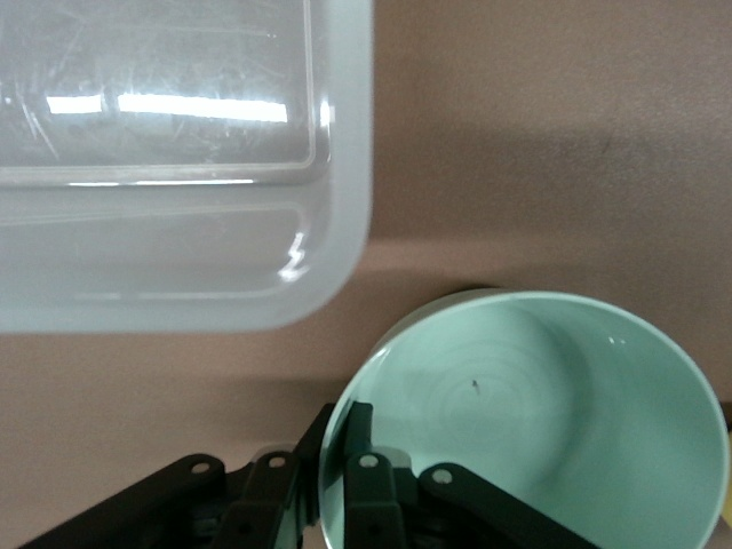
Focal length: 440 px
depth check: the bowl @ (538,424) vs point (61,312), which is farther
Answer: bowl @ (538,424)
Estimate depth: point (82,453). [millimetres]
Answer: 174
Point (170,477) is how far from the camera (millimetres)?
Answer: 109
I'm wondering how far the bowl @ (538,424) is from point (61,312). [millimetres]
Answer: 179
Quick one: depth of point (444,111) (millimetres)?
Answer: 142
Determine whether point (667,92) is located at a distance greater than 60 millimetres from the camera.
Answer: Yep.
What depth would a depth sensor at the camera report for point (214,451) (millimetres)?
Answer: 175
